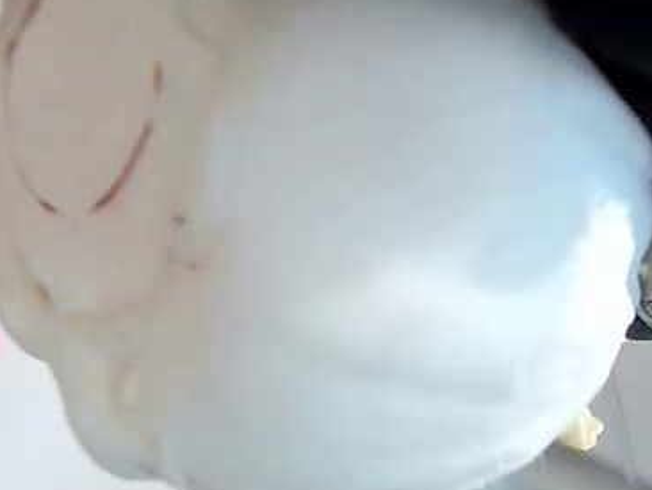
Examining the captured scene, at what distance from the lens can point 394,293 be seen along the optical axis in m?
0.10

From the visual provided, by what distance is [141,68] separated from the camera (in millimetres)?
113

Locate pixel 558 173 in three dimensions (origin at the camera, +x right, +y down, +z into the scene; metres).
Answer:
(0.047, -0.014, 0.106)

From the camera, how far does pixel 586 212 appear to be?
11.0cm

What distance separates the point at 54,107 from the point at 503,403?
12.2cm

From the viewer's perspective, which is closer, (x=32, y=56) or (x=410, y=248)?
(x=410, y=248)

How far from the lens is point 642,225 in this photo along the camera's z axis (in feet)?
0.39

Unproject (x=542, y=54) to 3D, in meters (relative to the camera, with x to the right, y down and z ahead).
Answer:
(0.042, -0.037, 0.102)

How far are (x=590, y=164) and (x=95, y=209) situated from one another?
0.11 meters

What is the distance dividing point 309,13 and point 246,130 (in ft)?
0.08

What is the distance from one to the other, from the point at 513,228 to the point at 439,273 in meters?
0.02

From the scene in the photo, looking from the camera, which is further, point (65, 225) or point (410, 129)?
point (65, 225)

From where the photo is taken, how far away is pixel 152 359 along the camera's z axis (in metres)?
0.12

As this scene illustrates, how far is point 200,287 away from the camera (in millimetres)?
110

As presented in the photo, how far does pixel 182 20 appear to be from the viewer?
0.350 ft

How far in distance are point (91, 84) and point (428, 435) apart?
0.10 meters

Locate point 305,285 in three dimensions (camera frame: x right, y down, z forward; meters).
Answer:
(-0.004, 0.008, 0.101)

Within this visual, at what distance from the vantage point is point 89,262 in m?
0.13

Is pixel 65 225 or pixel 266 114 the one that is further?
pixel 65 225

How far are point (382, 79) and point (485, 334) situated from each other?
0.05 meters

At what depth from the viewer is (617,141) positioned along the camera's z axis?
110 mm
